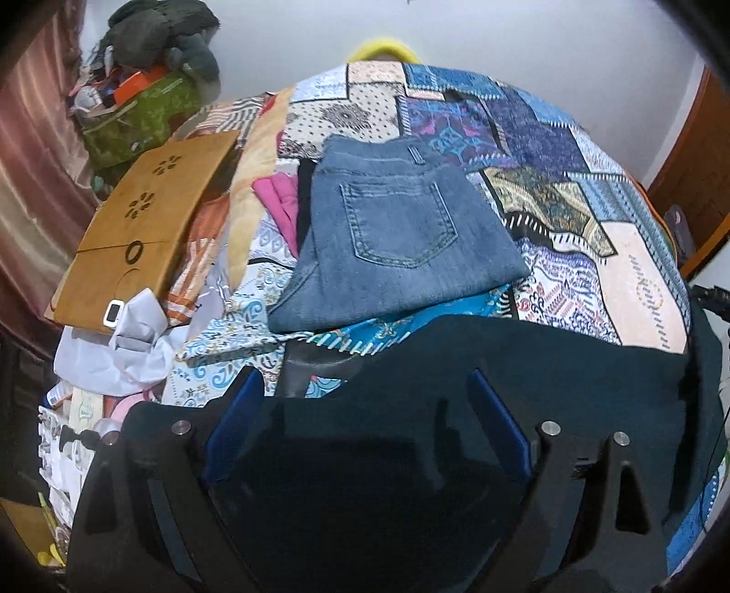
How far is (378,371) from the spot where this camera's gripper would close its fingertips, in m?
0.054

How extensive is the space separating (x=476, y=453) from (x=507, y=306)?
13.6 centimetres

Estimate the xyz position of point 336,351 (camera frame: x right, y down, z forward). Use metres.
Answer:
(-0.026, 0.051, 0.245)

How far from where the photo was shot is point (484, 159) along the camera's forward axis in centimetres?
39.9

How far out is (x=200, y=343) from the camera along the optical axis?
0.231 meters

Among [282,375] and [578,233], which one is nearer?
[282,375]

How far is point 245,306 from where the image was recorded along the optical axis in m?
0.283

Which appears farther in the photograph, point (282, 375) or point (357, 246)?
point (357, 246)

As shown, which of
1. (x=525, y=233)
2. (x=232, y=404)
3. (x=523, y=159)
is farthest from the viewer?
(x=523, y=159)

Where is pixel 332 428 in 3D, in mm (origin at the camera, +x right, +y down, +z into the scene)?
(-19, 79, 151)

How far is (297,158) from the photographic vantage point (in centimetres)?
39.6

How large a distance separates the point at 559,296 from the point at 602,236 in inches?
8.81

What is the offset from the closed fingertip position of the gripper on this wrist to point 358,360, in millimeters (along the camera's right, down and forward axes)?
(-6, 23, 110)

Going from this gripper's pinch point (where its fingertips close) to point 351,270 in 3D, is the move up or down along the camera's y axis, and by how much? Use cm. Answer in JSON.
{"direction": "up", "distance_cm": 5.9}

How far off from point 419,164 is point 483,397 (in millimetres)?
355

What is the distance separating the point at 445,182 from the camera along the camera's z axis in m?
0.326

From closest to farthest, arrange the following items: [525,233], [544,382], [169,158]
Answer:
[544,382]
[525,233]
[169,158]

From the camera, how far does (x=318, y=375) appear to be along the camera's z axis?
0.237 meters

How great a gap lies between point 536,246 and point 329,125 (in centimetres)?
40.5

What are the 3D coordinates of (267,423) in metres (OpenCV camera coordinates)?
(-0.060, 0.079, 0.152)

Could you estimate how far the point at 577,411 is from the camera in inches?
5.39

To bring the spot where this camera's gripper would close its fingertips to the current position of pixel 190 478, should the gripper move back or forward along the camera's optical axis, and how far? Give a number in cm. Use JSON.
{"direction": "back", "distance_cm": 8.3}

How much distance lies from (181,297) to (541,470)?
46.2 cm

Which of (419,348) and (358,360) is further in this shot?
(358,360)

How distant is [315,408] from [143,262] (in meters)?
0.393

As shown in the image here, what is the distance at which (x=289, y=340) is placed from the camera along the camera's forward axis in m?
0.255

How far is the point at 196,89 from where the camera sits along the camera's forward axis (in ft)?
3.271
